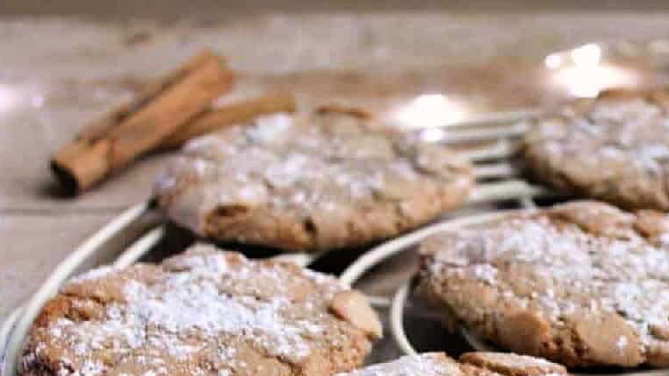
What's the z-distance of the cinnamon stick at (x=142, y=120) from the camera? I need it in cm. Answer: ~49.3 centimetres
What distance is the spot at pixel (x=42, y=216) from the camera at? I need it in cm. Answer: ~47.1 centimetres
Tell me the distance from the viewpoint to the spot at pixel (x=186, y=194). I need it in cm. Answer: ~44.4 centimetres
